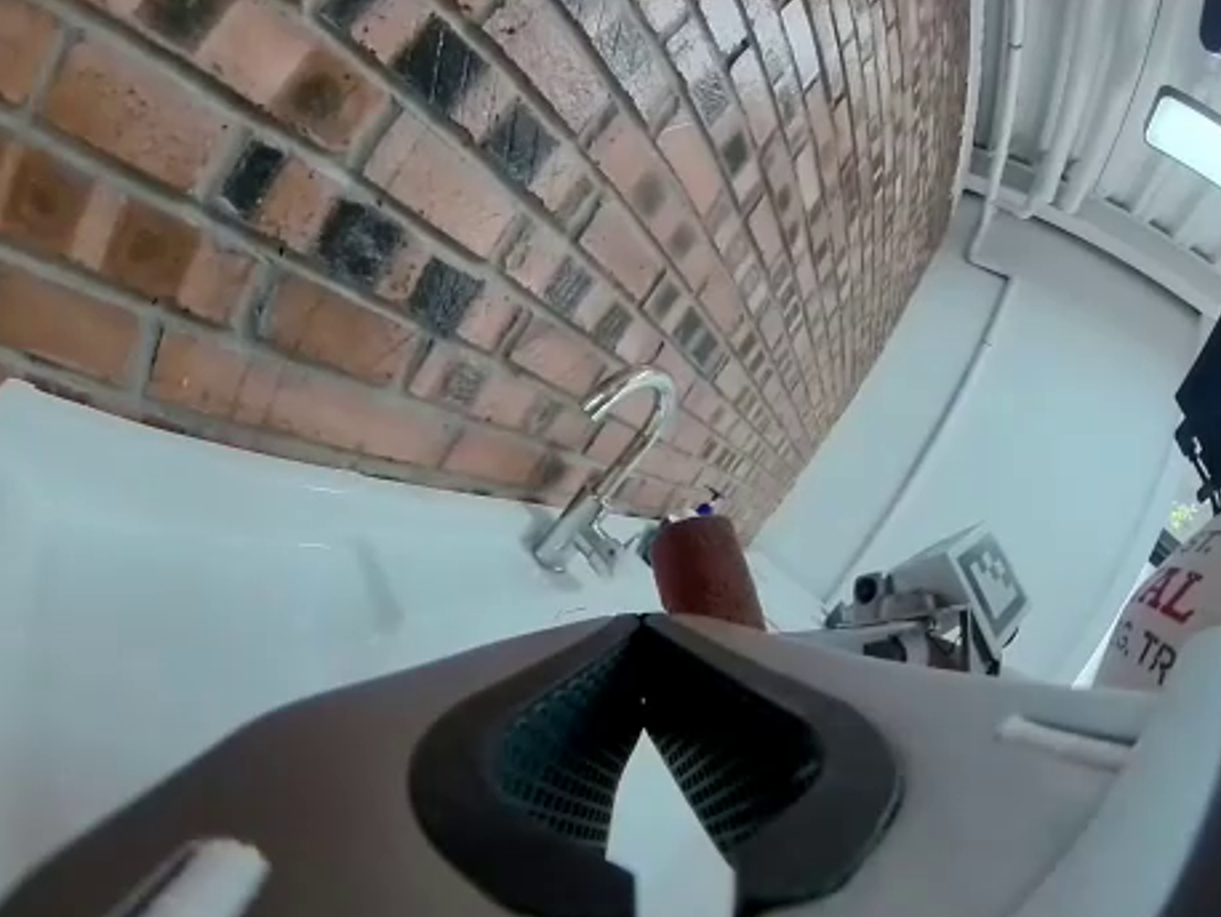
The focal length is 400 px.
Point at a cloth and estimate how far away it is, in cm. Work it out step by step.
Pixel: (705, 569)
Endpoints: (660, 592), (747, 566)
Span in pixels = √((747 − 660)² + (592 − 566)²) = 91 px
Actual span ≈ 4.7 cm
Depth = focal length × actual span ÷ span in pixels = 400 × 4.7 ÷ 91 = 20.7 cm
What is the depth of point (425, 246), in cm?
25.0
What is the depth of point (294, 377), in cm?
23.1
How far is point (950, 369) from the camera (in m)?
1.401
